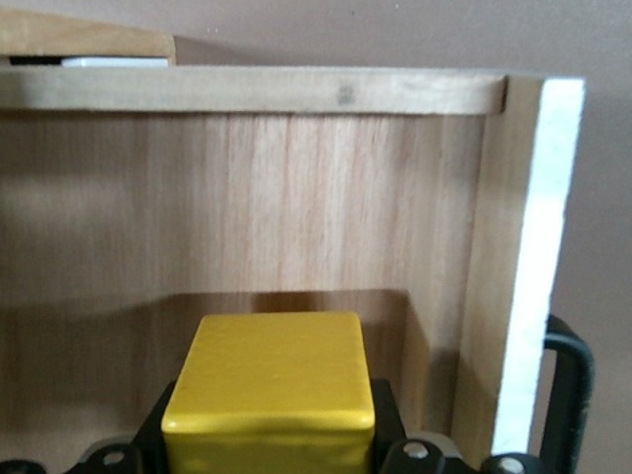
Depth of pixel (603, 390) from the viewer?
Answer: 339 mm
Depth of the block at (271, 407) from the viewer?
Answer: 127 mm
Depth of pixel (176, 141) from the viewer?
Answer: 156 mm
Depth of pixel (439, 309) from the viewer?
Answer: 156 mm
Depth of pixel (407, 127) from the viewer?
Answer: 160 mm
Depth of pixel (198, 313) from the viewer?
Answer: 177 mm
